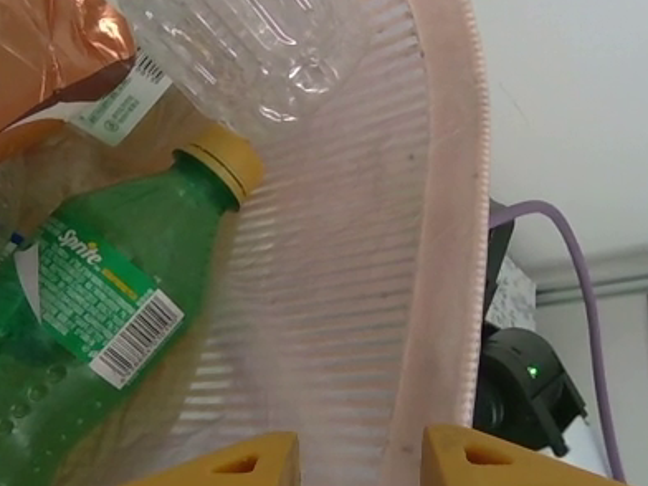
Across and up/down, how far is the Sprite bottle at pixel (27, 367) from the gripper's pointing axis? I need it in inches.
4.0 to the left, 2.2 down
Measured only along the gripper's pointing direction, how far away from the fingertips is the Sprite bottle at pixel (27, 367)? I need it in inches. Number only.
3.5
